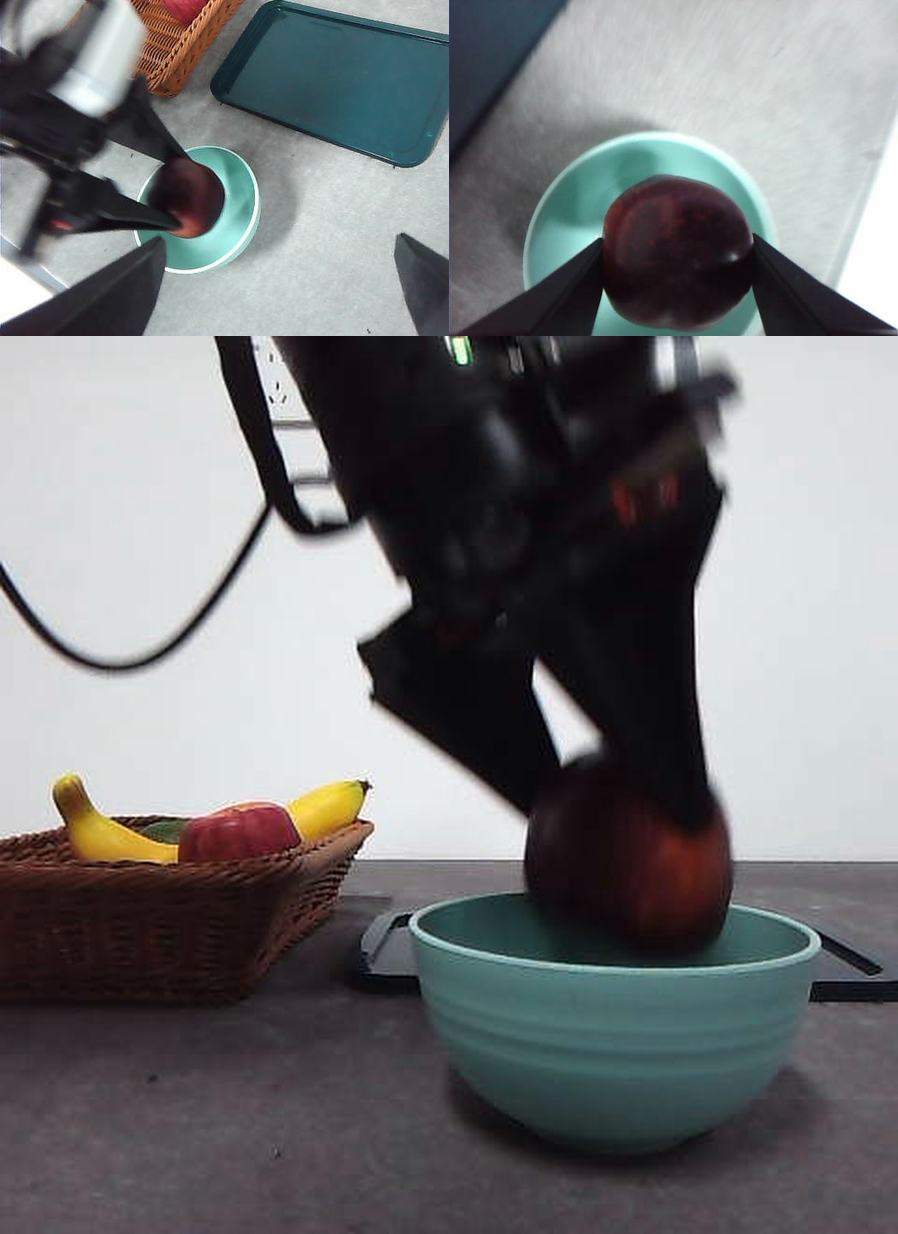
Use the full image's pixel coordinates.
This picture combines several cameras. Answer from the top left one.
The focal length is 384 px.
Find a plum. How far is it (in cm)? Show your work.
Pixel: (189, 196)
Opposite edges: (155, 183), (219, 215)
Size in pixels = sqrt((219 - 155)**2 + (215 - 183)**2) = 72 px
True size ~ 5.8 cm
Distance = focal length * true size / size in pixels = 384 * 5.8 / 72 = 30.9 cm
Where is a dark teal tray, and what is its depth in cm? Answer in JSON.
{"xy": [342, 78], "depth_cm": 43.4}
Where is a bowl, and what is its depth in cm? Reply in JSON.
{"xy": [239, 207], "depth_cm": 38.4}
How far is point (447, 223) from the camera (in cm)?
34.2
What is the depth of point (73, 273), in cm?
40.8
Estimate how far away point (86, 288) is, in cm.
8.9
